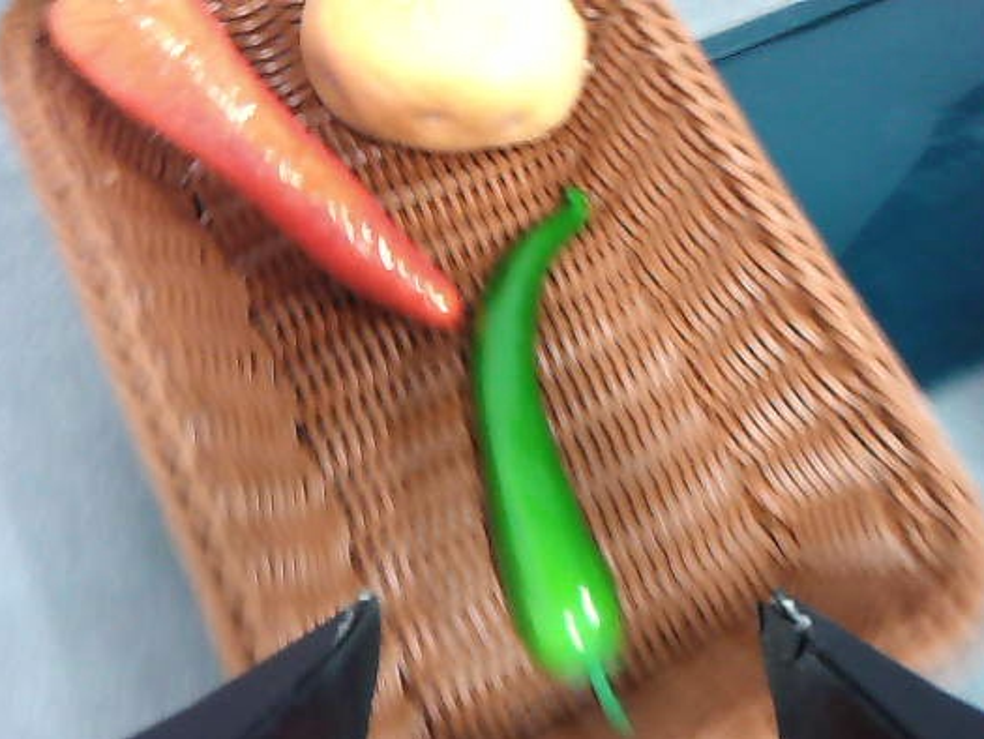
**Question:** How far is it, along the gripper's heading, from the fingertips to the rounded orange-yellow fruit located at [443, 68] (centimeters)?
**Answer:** Roughly 16.9 cm.

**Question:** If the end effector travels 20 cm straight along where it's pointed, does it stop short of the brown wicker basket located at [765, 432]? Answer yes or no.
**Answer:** No.

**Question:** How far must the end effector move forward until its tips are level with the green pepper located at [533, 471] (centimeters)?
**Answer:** Estimated 11.3 cm.

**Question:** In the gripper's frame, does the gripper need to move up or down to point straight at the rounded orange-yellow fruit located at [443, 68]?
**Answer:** Go up.

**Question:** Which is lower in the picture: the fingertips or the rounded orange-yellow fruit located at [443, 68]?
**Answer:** The fingertips are lower in the picture.

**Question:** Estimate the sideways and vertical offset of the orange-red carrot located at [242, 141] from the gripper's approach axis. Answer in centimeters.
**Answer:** The gripper should go 9.7 cm to the left and 6.9 cm up.

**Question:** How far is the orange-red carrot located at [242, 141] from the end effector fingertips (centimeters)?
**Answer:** The gap is 19.3 cm.

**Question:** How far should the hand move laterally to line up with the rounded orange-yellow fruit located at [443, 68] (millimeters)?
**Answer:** Estimate: 40 mm to the left.

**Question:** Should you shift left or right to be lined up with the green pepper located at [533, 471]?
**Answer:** Going by the photo, left.

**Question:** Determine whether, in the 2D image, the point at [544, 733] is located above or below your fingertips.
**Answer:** The point at [544, 733] appears below the fingertips in the 2D image.

